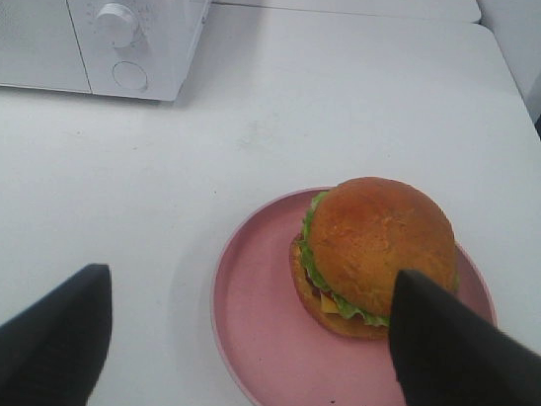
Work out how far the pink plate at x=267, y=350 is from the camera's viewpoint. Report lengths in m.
0.369 m, roughly.
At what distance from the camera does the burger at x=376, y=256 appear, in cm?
About 31.3 cm.
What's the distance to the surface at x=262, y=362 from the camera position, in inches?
Roughly 14.3 in.
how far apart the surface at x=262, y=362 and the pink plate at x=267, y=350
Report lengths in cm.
It's about 1.0 cm.
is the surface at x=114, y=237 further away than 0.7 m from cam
No
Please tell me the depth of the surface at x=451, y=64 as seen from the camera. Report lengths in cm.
Roughly 61.3 cm.
